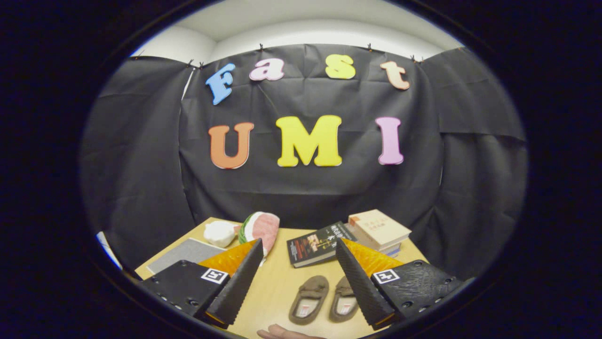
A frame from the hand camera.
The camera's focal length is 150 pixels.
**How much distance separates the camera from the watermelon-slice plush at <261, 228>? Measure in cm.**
about 56.4 centimetres

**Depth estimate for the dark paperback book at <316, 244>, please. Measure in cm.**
about 51.6 centimetres

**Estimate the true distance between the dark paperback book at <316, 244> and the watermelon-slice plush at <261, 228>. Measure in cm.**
about 23.1 centimetres

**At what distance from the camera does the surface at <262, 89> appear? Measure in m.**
about 0.782 metres

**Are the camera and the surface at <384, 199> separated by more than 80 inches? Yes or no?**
no

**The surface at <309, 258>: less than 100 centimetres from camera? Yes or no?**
yes

